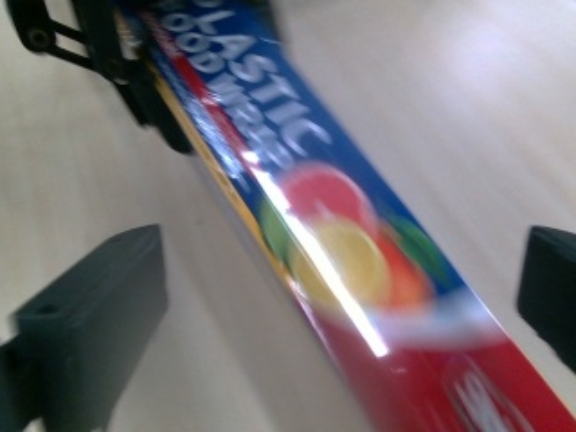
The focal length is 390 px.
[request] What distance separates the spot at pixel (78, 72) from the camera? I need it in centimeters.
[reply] 37.4
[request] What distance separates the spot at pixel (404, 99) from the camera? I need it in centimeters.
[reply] 33.9
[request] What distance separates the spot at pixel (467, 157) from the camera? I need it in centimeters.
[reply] 30.7
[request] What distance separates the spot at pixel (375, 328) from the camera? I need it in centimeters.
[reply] 12.0
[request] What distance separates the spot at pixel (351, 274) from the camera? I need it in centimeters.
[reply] 12.7
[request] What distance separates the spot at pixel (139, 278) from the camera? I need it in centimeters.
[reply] 8.0
